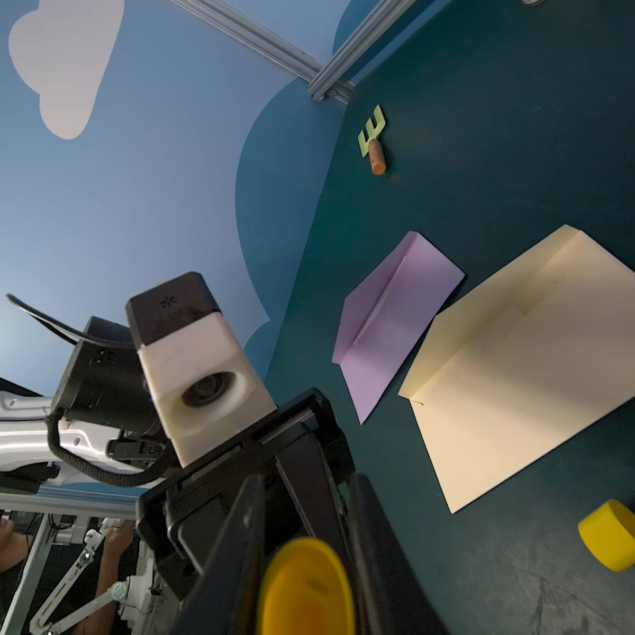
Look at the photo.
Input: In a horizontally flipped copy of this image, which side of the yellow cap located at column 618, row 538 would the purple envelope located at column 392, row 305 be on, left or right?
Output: Right
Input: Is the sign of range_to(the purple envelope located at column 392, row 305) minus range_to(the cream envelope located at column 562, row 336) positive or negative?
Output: Positive
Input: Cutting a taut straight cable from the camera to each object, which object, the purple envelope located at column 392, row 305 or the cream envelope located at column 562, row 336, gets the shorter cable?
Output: The cream envelope
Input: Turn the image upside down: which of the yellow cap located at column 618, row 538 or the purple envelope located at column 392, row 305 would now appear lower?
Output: The purple envelope
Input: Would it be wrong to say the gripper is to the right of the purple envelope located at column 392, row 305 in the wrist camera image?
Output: Yes
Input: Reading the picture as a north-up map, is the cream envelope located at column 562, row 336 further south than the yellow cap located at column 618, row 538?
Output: No
